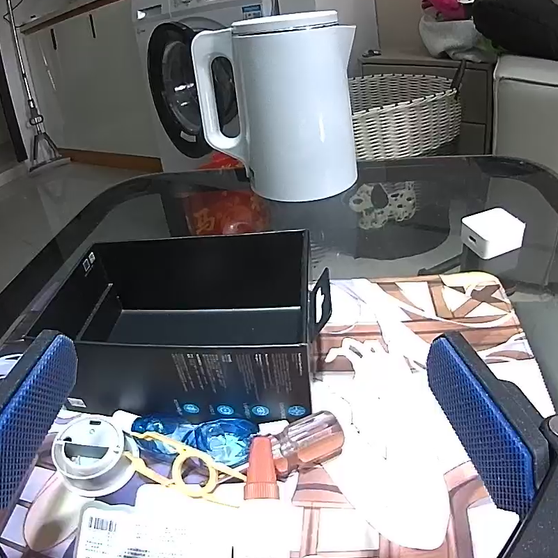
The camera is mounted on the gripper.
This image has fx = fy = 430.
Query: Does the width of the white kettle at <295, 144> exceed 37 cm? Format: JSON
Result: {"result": false}
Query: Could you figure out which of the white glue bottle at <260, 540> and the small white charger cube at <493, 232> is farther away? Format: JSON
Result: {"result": "small white charger cube"}
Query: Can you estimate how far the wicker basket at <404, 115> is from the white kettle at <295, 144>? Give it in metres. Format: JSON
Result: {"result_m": 0.536}
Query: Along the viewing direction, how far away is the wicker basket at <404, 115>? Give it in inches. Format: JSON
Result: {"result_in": 36.1}
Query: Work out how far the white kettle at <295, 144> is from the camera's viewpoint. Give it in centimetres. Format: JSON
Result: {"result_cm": 49.6}
